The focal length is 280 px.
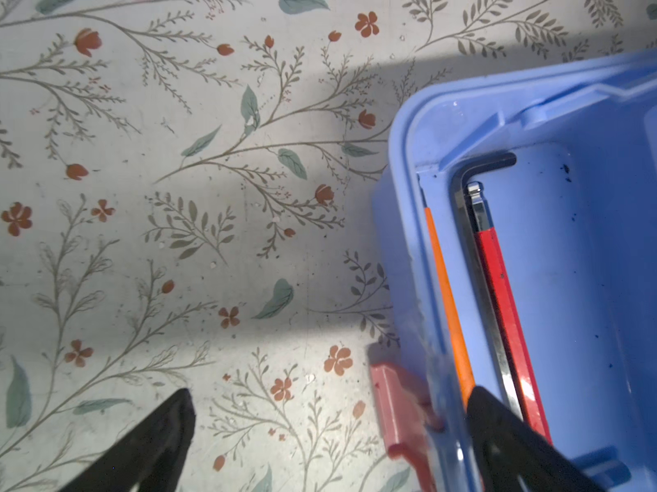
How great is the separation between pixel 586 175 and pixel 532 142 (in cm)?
4.0

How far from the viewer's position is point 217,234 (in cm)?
16.4

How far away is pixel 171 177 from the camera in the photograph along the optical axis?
0.165 meters

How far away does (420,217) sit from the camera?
9.5cm

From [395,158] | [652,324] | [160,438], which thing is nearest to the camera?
[160,438]

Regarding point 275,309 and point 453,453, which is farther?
point 275,309

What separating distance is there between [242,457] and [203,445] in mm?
23

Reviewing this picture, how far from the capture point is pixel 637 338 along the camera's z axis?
0.166 m

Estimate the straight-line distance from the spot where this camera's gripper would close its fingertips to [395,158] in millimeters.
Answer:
84

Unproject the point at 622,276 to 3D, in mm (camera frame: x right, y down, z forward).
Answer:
(180, 18, 168)

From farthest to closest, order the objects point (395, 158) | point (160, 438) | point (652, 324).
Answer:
1. point (652, 324)
2. point (395, 158)
3. point (160, 438)

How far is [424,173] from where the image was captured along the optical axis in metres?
0.175

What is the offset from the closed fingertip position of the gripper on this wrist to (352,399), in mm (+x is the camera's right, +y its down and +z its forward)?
(15, 34, 69)

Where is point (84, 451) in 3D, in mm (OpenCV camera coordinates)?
(-133, 105, 151)

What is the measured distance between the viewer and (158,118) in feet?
0.547

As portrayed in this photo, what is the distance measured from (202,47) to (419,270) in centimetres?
18.2

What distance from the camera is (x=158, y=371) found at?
157 millimetres

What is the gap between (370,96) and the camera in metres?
0.178

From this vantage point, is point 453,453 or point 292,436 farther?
point 292,436

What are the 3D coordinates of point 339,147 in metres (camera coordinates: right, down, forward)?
(0.007, -0.058, 0.174)

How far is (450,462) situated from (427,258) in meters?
0.062

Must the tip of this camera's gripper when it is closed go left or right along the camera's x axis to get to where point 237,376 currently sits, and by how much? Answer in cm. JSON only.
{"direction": "left", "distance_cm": 5.2}

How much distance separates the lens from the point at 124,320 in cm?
15.7

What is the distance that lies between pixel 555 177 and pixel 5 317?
0.338 metres

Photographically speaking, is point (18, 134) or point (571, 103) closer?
point (571, 103)

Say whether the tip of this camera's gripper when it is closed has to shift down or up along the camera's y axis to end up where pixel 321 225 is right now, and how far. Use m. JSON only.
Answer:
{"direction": "up", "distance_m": 0.063}

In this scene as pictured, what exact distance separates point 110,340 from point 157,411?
0.105 metres
